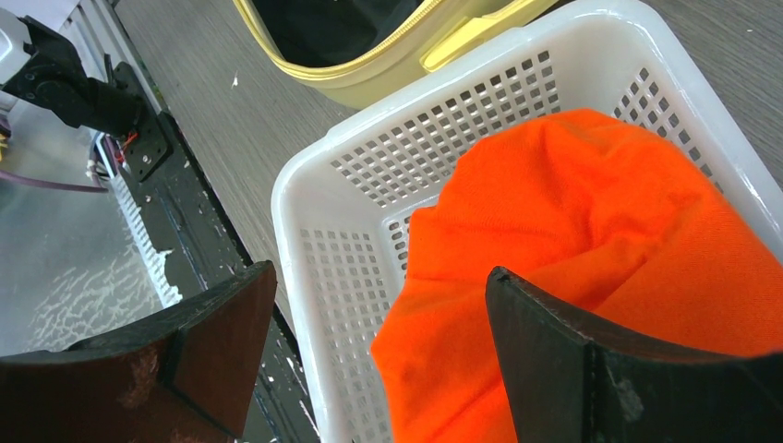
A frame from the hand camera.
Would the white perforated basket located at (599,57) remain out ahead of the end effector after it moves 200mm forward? no
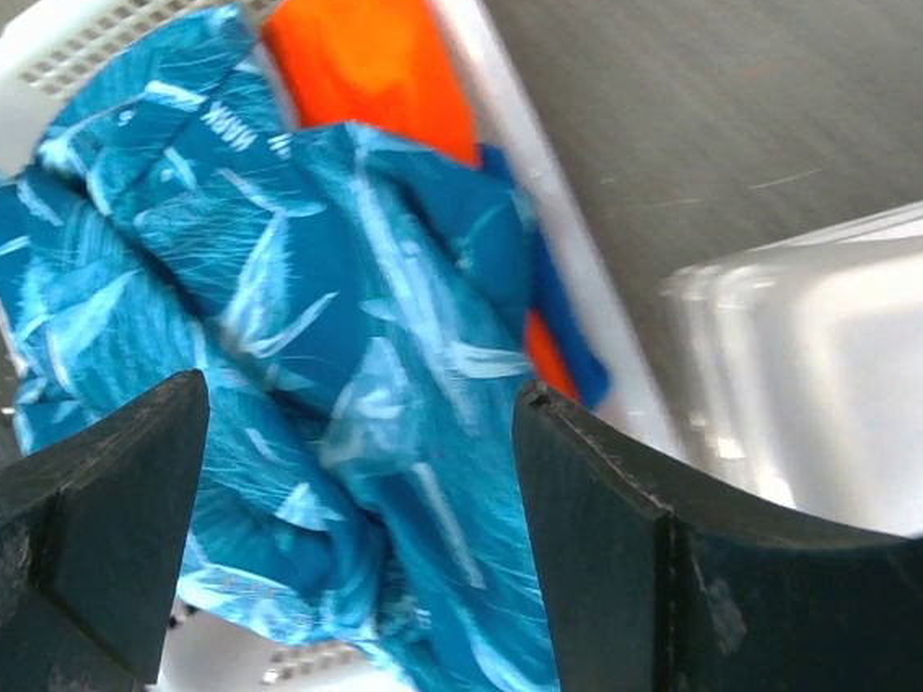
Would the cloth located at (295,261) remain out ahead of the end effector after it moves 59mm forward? yes
